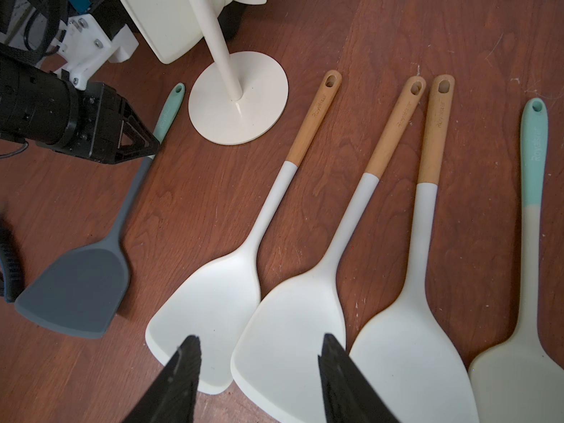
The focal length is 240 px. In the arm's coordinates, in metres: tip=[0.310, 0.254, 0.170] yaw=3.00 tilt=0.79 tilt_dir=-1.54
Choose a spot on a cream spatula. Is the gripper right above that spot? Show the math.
Cream spatula: pixel (286, 336)
Spot straight below the gripper: (287, 319)
Offset right in the image ≈ -0.001 m
Offset up in the image ≈ -0.012 m
Image right, in the arm's axes = (cos(yaw), sin(yaw)) = (cos(3.00), sin(3.00)) = (-0.990, 0.141)
Image up, in the arm's axes = (-sin(yaw), cos(yaw)) = (-0.141, -0.990)
Move = offset right × image right + offset up × image up = -0.001 × (-0.990, 0.141) + (-0.012) × (-0.141, -0.990) = (0.003, 0.012) m
Goal = tip + move = (0.310, 0.254) + (0.003, 0.012) = (0.313, 0.266) m
Length of the move = √(0.003² + 0.012²) = 0.012 m
Lined up (within 0.02 m)? 0.012 < 0.02, so yes
